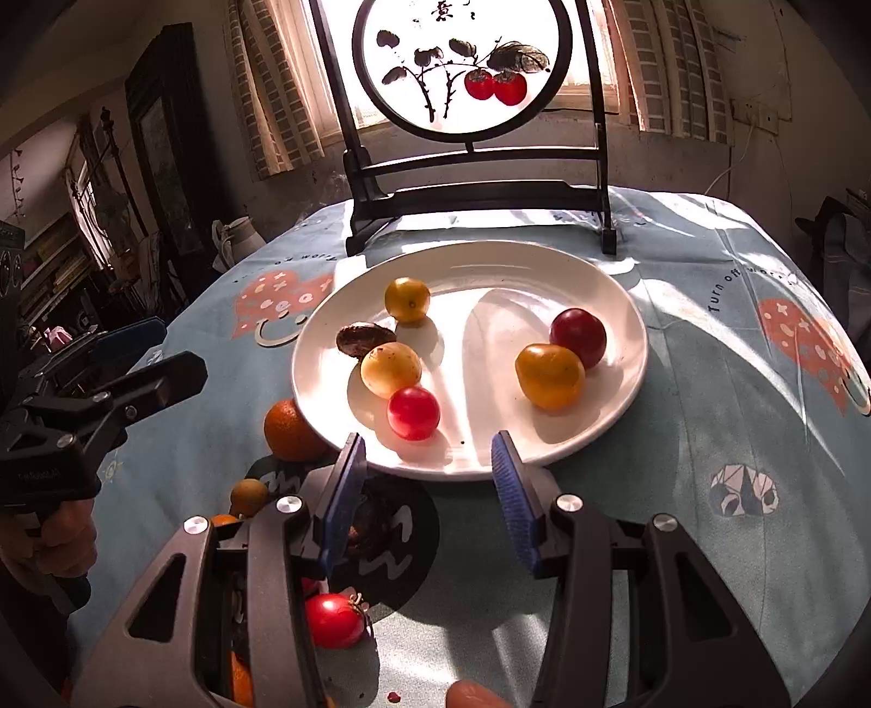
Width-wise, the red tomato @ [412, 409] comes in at 0.03 m.
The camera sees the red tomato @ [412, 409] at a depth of 0.18 m.
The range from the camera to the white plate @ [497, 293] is 0.30 m.
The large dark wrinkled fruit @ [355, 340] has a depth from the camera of 0.24 m.
